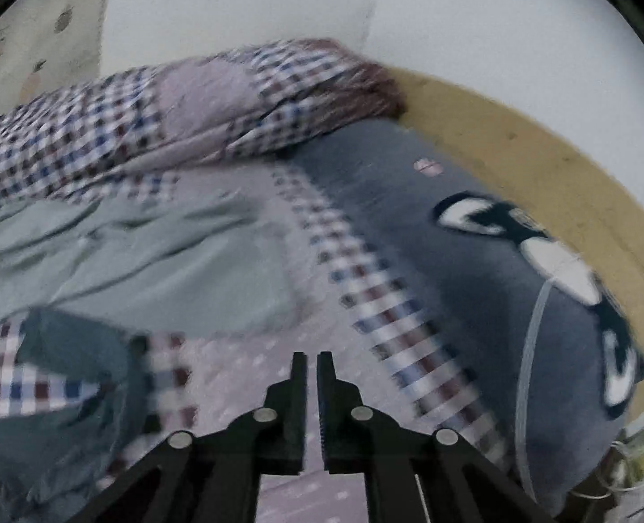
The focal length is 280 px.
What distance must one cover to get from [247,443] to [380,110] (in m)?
0.839

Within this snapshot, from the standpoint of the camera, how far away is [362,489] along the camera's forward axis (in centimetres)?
18.4

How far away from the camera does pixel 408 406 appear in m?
0.275

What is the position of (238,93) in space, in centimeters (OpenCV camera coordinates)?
(-17.9, -37.9, 51.1)

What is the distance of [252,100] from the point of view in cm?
53.1

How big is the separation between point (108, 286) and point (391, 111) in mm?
827

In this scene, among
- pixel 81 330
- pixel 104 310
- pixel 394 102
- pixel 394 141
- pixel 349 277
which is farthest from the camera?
pixel 394 102

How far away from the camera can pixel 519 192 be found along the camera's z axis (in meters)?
0.508

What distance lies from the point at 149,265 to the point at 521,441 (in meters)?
0.536

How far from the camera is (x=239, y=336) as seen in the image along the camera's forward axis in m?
0.293

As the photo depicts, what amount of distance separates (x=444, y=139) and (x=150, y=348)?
0.811 m

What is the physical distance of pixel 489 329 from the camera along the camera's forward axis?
29.4cm

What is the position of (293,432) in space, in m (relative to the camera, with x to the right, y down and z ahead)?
(-0.008, 0.049, 0.068)

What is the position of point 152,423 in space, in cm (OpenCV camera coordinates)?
(-16.3, 15.1, 19.3)

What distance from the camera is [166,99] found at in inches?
17.82

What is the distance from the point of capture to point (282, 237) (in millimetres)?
455

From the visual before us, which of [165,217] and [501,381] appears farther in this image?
[165,217]

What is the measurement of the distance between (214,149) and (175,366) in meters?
0.501

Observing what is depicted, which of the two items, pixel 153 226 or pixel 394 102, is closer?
pixel 153 226

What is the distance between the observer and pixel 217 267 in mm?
338

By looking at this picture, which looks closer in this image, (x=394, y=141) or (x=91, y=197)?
(x=91, y=197)

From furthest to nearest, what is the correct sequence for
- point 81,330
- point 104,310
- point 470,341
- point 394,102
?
point 394,102, point 470,341, point 104,310, point 81,330

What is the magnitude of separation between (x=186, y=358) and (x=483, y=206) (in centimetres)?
48.4
